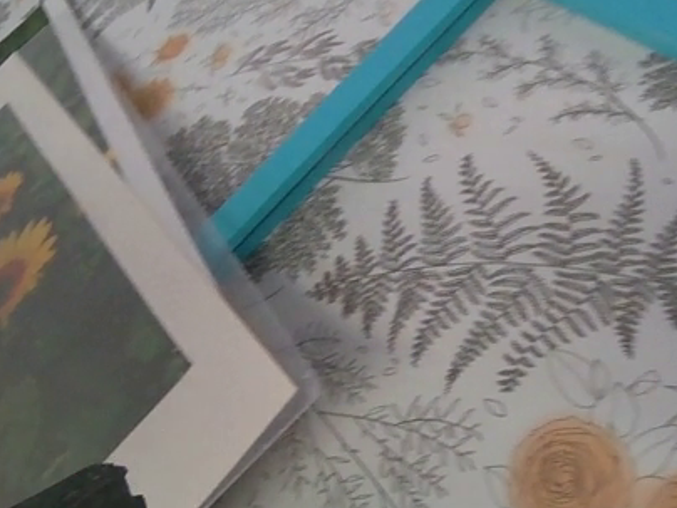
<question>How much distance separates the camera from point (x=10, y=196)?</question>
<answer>about 44.2 centimetres</answer>
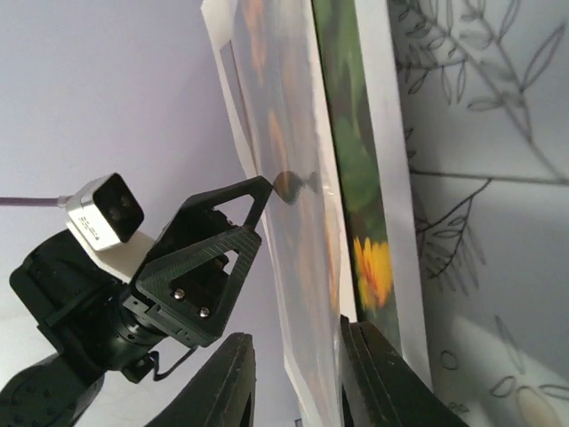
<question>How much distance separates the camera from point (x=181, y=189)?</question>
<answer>about 51.1 centimetres</answer>
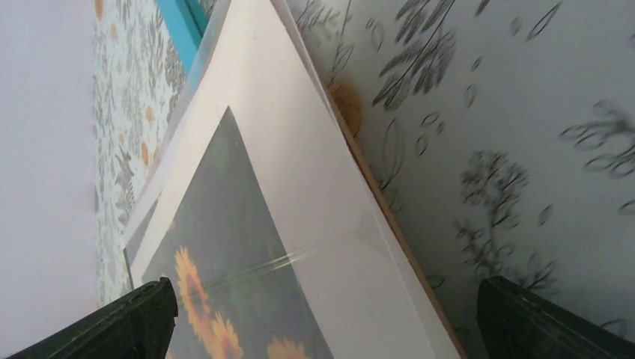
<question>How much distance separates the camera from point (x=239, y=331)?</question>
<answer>about 19.4 centimetres</answer>
